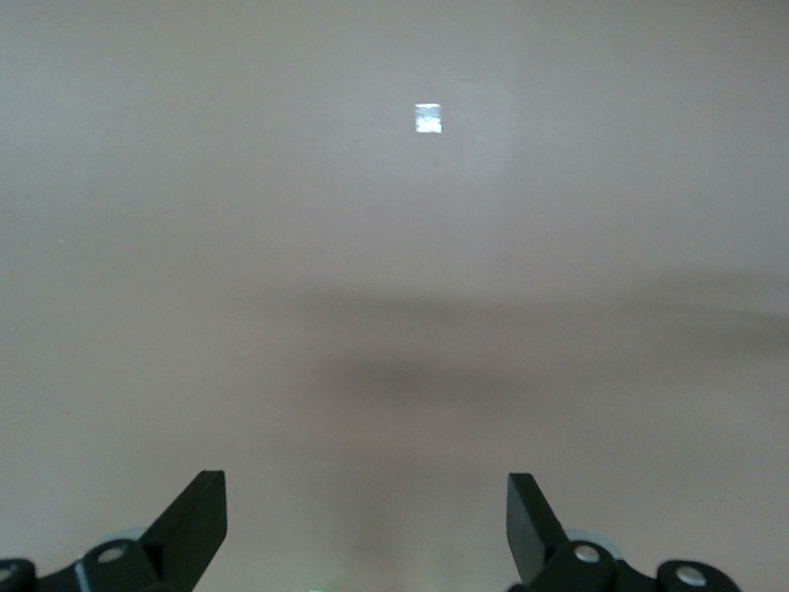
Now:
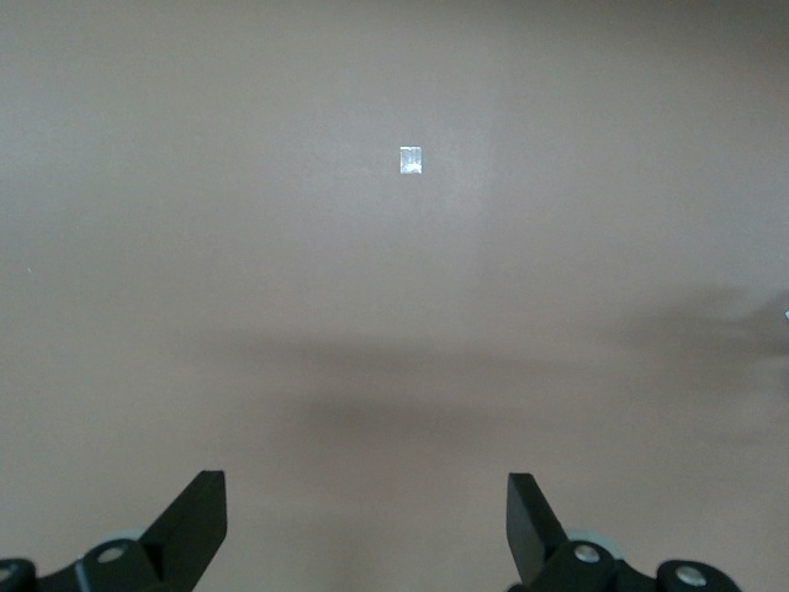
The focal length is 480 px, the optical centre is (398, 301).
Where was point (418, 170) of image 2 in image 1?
[437, 129]
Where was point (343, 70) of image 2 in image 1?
[356, 24]
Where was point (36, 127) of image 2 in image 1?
[59, 99]
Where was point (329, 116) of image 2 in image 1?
[343, 74]
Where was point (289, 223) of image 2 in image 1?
[305, 188]
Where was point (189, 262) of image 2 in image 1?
[210, 229]
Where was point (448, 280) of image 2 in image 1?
[468, 244]
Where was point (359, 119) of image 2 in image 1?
[373, 76]
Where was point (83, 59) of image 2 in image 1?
[97, 26]
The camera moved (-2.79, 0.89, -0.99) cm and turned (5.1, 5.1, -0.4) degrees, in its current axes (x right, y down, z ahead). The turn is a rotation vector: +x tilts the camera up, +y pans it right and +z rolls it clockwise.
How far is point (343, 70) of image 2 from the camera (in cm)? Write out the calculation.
Same point in image 1: (356, 24)
Lens distortion: small
With the camera's turn undone = (356, 24) rotated by (-5.1, -5.1, 0.4) degrees = (317, 75)
Disparity in x = 317 - 343 = -26 px
Pixels from centre = 317 - 398 = -81 px
Depth = (focal length × move right - pixels from centre × move ahead) / disparity = (480 × (-2.79) - (-81) × (-0.99)) / (-26) = (-1339.2 - 80.19) / (-26) = -1419.39 / (-26) = 54.6 cm
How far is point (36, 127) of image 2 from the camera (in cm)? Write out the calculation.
Same point in image 1: (59, 99)
Lens distortion: small
With the camera's turn undone = (59, 99) rotated by (-5.1, -5.1, 0.4) degrees = (5, 133)
Disparity in x = 5 - 36 = -31 px
Pixels from centre = 5 - 398 = -393 px
Depth = (focal length × move right - pixels from centre × move ahead) / disparity = (480 × (-2.79) - (-393) × (-0.99)) / (-31) = (-1339.2 - 389.07) / (-31) = -1728.27 / (-31) = 55.8 cm
